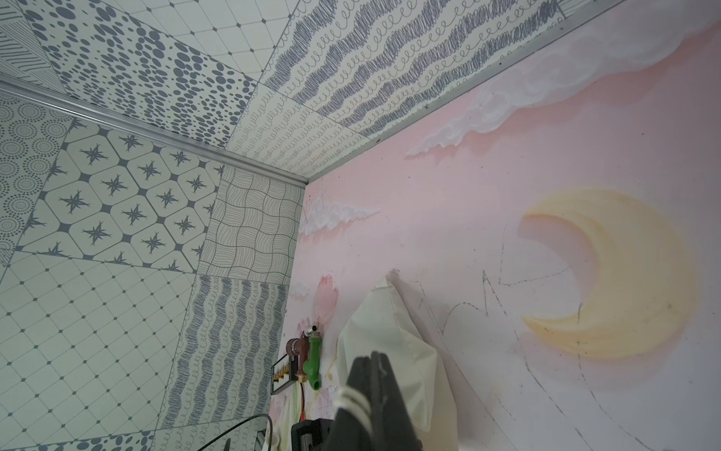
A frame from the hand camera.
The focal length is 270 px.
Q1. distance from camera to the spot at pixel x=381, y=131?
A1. I'd say 62.7cm.

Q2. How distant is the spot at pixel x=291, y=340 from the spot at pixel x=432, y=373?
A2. It comes to 46.6cm.

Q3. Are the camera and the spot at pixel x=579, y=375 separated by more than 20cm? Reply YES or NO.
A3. YES

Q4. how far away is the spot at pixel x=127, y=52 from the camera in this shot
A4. The spot at pixel x=127, y=52 sits about 49.2cm away.

